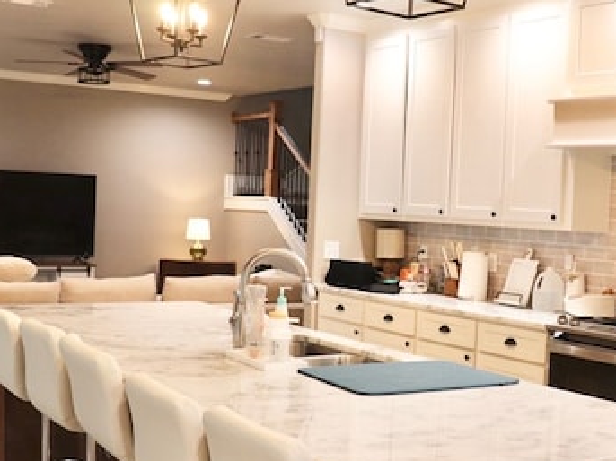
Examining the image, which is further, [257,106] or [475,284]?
[257,106]

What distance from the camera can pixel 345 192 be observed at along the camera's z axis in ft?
21.6

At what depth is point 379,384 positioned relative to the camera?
9.28 feet

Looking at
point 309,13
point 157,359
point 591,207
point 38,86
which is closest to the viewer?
point 157,359

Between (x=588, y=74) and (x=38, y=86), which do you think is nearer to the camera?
(x=588, y=74)

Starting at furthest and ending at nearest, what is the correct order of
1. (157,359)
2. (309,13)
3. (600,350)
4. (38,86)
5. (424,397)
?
(38,86)
(309,13)
(600,350)
(157,359)
(424,397)

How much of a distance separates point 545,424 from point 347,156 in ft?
14.2

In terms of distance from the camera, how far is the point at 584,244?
5.30 m

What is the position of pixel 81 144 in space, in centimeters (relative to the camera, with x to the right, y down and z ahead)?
(-263, -100, 1138)

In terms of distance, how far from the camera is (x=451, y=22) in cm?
588

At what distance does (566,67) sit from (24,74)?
25.0 ft

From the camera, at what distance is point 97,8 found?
269 inches

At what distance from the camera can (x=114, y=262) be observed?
1164 centimetres

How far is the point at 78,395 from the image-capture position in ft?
10.4

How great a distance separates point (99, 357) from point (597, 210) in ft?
10.3

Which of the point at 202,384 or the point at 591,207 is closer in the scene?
the point at 202,384

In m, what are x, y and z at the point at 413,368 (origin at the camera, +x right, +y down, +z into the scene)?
(0.35, 0.46, 3.10)

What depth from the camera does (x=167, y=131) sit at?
11841 mm

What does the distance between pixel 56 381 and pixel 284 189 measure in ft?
24.6

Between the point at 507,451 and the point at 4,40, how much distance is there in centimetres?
756

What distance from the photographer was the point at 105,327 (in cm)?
398

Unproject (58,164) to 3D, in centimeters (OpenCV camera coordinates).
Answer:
(-286, -76, 1126)

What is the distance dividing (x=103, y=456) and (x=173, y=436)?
1.95 meters
